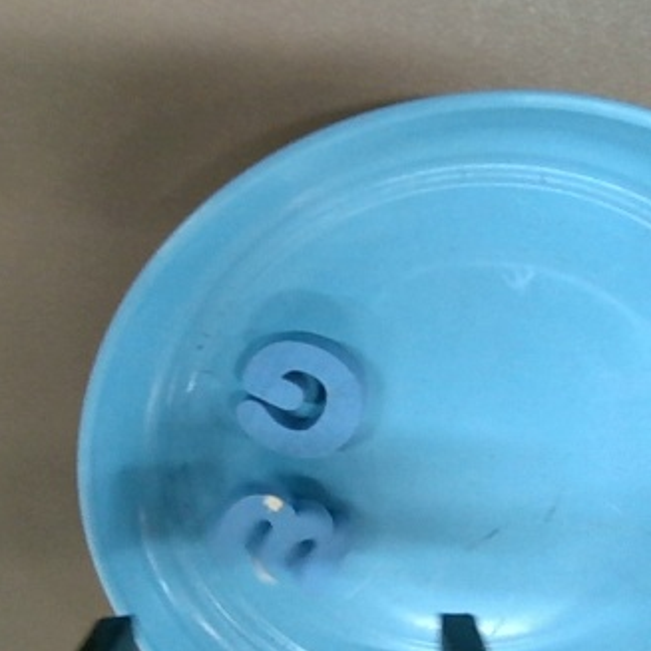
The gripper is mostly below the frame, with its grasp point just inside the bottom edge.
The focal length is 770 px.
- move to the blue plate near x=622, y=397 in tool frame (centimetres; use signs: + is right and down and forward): (8, -5, 3)
